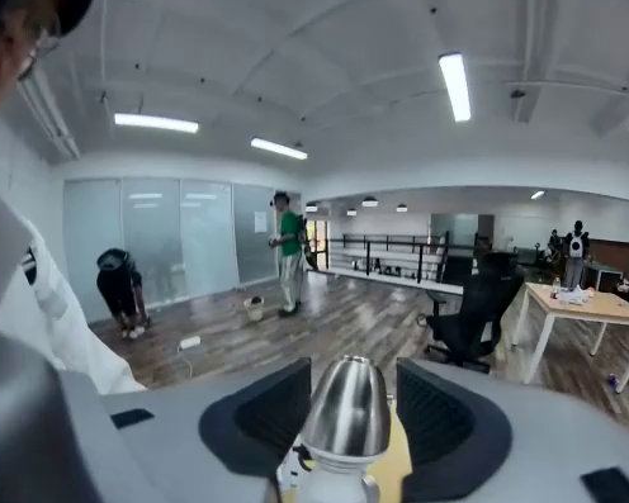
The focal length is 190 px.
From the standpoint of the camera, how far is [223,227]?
418.0cm

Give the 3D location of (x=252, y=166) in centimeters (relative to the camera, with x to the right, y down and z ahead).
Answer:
(-155.4, -209.5, 458.4)

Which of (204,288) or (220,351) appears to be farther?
(204,288)

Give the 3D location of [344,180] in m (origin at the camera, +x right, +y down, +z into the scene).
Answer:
(0.737, -1.860, 4.817)

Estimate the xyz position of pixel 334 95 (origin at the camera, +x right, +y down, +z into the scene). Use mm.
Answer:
(260, -2917, 3058)

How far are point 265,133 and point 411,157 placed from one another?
340.5cm

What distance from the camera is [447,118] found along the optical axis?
2811 mm

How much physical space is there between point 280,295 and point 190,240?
2157 millimetres

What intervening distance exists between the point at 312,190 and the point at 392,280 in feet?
11.465

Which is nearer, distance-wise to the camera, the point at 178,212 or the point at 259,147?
the point at 178,212

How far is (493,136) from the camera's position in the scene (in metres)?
2.283

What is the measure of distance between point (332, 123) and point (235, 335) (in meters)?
4.551

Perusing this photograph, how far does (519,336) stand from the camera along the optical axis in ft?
4.173

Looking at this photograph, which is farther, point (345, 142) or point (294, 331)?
point (345, 142)

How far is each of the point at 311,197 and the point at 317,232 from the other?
1233 mm

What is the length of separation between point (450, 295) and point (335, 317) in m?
2.368

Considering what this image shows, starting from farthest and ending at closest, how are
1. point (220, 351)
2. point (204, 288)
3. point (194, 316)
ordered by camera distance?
point (204, 288) > point (194, 316) > point (220, 351)

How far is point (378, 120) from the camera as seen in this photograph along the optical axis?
11.796 ft

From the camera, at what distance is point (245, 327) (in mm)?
2475

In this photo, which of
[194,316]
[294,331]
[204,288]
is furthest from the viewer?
[204,288]

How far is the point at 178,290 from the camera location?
3.490 metres

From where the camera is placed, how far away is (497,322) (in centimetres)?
94.3

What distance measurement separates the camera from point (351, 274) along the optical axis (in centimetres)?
490.9
